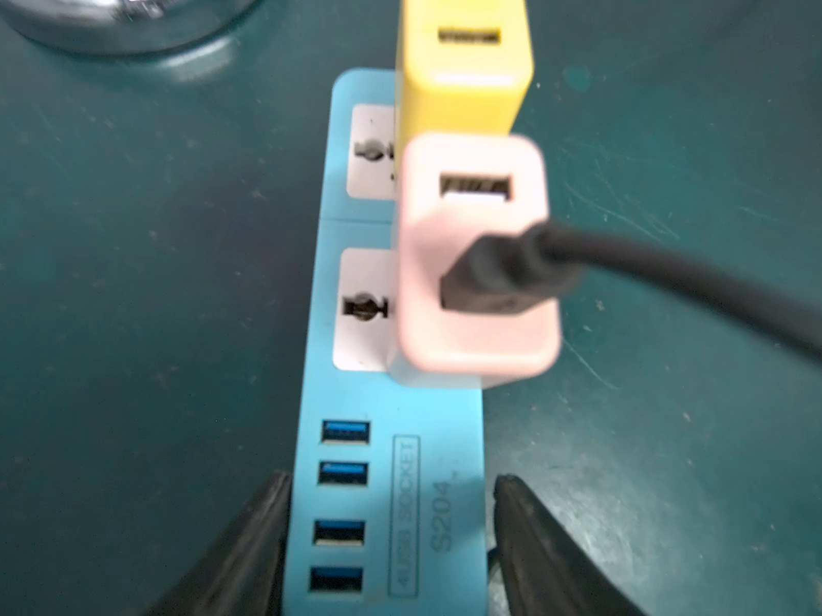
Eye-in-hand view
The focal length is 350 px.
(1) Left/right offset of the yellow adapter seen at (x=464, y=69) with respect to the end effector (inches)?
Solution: Right by 0.5 inches.
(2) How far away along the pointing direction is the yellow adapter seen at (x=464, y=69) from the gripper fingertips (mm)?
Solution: 12 millimeters.
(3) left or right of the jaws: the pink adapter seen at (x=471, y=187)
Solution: Right.
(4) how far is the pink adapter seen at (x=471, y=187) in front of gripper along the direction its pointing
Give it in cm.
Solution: 0.7 centimeters.
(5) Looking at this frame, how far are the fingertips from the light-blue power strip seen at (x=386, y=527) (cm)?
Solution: 1.7 centimeters.
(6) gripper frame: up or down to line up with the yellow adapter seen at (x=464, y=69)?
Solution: Up.
